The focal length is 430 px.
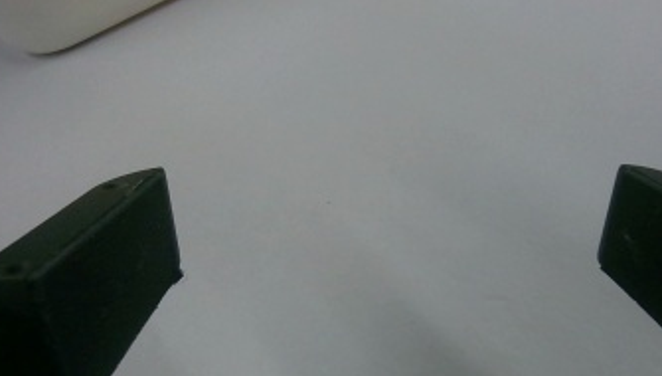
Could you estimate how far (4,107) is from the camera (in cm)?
29.1

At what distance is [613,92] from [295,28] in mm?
211

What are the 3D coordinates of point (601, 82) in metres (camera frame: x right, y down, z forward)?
(0.152, -0.059, 0.231)

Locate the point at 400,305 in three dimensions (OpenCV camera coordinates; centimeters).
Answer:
(2.6, 4.4, 16.0)

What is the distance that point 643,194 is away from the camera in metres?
0.076

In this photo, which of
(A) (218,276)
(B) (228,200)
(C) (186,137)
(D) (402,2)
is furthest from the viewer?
(D) (402,2)

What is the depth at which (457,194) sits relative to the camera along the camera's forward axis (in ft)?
0.630

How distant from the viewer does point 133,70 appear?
0.303 m

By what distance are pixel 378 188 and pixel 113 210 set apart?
0.141m

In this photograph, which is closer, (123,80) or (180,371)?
(180,371)

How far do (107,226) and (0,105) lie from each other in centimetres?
29.4

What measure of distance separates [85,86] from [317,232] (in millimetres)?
211

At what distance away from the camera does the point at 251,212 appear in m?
0.202

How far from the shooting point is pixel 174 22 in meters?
0.345

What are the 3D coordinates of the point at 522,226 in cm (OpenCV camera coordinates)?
(8.1, 1.6, 17.6)

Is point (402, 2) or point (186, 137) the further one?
point (402, 2)

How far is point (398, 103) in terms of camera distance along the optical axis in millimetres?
241

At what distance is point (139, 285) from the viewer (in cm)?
7.8

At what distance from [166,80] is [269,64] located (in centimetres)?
6.8

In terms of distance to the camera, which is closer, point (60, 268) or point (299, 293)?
point (60, 268)

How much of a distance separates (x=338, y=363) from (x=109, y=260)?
10.1cm

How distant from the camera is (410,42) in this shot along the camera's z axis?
283mm

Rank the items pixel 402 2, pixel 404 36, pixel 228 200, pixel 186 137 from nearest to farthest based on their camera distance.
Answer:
1. pixel 228 200
2. pixel 186 137
3. pixel 404 36
4. pixel 402 2
